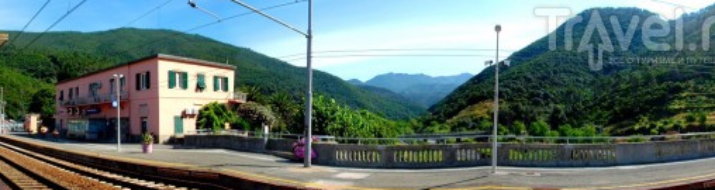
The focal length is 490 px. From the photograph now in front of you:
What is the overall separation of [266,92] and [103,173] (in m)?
63.3

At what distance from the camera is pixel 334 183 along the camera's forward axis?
553 inches

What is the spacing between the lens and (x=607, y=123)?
255 feet

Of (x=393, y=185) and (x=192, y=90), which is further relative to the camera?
(x=192, y=90)

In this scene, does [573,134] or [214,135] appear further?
[573,134]

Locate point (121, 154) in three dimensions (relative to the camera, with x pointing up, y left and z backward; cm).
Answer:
(-316, 1262, -2650)

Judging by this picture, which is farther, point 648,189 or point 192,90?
point 192,90

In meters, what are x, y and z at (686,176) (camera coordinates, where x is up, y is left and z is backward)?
(-2.40, -9.66, -14.42)

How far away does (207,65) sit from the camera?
1577 inches

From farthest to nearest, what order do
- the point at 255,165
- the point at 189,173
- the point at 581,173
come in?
the point at 255,165, the point at 581,173, the point at 189,173

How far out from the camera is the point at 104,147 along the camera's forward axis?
109 ft

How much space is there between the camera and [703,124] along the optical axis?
210ft

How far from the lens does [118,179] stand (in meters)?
14.3

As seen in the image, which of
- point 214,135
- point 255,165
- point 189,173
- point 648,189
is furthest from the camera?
point 214,135

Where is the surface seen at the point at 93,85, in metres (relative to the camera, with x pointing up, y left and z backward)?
(0.95, 25.41, -47.61)

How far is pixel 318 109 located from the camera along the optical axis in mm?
31738

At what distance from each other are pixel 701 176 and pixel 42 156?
2711 cm

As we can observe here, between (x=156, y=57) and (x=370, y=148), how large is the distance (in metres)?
24.1

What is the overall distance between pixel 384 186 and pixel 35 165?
14.2 meters

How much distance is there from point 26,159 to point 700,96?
285 ft

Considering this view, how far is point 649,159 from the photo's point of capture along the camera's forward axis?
18.6 metres

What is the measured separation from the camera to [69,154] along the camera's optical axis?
74.4 ft

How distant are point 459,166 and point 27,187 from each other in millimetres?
12808
